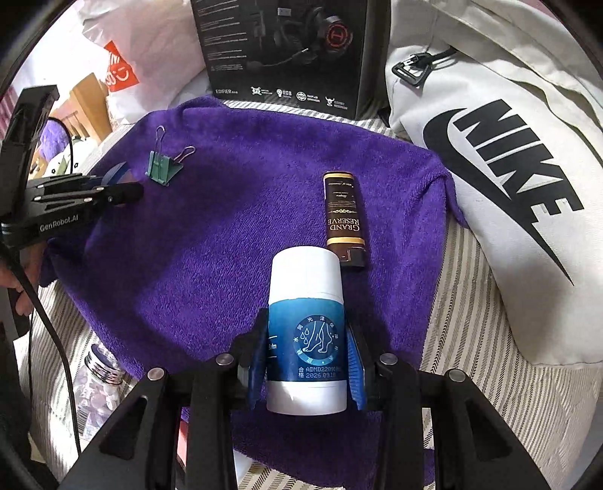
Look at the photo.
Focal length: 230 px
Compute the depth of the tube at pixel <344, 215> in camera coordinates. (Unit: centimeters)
14.5 cm
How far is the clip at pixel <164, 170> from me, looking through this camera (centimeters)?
17.2 cm
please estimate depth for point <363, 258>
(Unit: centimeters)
13.2 cm
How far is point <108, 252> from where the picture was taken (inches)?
5.9 in
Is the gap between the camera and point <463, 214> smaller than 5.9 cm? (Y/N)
N
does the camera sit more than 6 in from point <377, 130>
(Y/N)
Y
